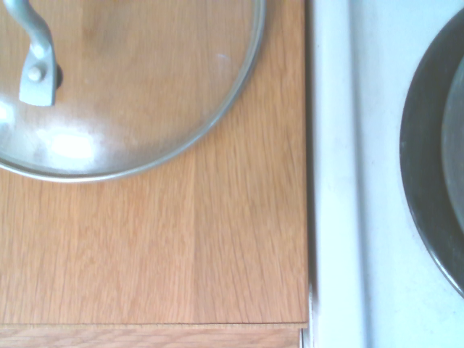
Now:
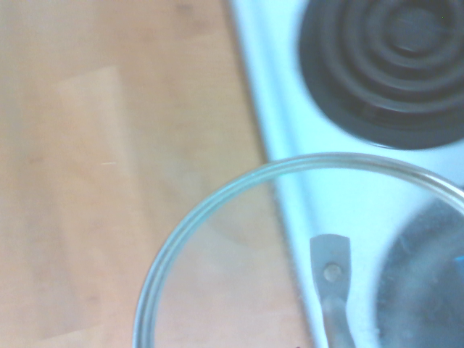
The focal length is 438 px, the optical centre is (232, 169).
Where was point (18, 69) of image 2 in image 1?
out of view
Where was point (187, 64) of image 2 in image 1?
out of view
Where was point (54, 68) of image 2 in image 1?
out of view
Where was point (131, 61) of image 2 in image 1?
out of view
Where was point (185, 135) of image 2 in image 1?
out of view
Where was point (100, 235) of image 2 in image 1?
out of view
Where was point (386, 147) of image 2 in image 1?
out of view
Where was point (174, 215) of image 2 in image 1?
out of view
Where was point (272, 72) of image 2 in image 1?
out of view
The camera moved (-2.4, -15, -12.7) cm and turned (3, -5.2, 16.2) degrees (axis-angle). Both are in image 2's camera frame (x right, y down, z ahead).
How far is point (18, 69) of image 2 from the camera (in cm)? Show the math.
Match in image 1: out of view, so can't triangulate
Depth by eye ~ 38.1 cm
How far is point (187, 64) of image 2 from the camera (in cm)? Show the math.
Match in image 1: out of view, so can't triangulate
Depth by eye ~ 36.2 cm
